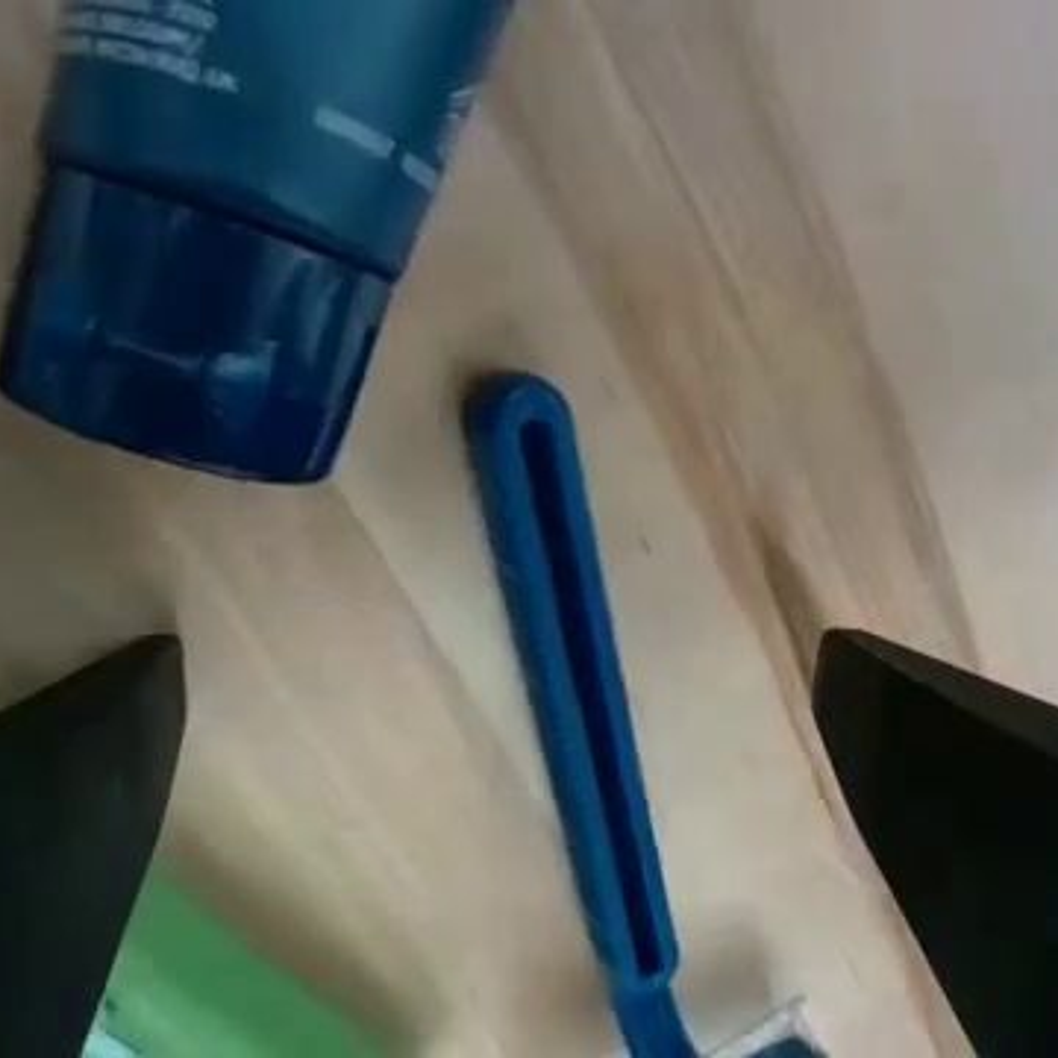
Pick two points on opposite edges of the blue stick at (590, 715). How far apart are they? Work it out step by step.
Real size: about 1.1 cm
Edge pixels: (537, 726), (626, 708)
Apparent size = sqrt((626 - 537)^2 + (726 - 708)^2) = 91 px
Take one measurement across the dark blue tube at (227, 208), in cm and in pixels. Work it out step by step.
Real size: about 2.8 cm
Edge pixels: (44, 170), (412, 248)
Apparent size = sqrt((412 - 44)^2 + (248 - 170)^2) = 376 px
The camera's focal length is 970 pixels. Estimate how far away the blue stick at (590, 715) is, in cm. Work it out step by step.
Distance from the camera = focal length * real size / apparent size = 970 * 1.1 / 91 = 11.7 cm
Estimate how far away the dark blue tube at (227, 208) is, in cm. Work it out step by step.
Distance from the camera = focal length * real size / apparent size = 970 * 2.8 / 376 = 7.2 cm
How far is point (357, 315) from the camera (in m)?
0.077
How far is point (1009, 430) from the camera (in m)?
0.112
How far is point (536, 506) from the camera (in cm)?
10.7
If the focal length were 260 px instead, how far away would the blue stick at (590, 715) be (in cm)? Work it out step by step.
Distance from the camera = focal length * real size / apparent size = 260 * 1.1 / 91 = 3.1 cm
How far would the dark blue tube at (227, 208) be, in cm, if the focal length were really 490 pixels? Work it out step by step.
Distance from the camera = focal length * real size / apparent size = 490 * 2.8 / 376 = 3.6 cm
